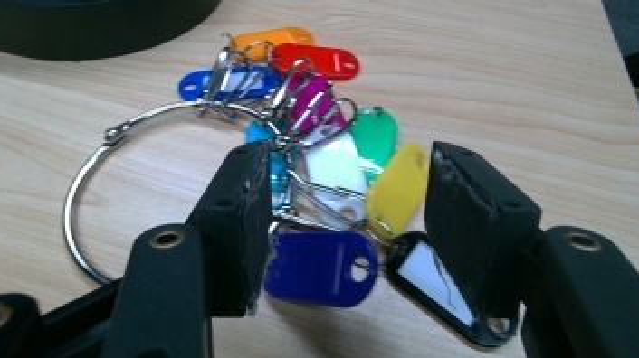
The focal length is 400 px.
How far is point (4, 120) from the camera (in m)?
0.171
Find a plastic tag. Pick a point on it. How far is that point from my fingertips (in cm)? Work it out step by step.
Where the fingertips would meet: pixel (349, 181), depth: about 11.2 cm
Plastic tag: pixel (323, 266), depth: about 11.3 cm
Forward = object depth - fingertip depth = 11.3 - 11.2 = 0.1 cm
Right of the fingertips: about -0.7 cm
Down from the fingertips: about 2.4 cm
Distance = sqrt(forward^2 + right^2 + down^2) = sqrt(0.1^2 + (-0.7)^2 + 2.4^2) = 2.5 cm
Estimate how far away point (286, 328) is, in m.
0.127
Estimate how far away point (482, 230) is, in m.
0.076
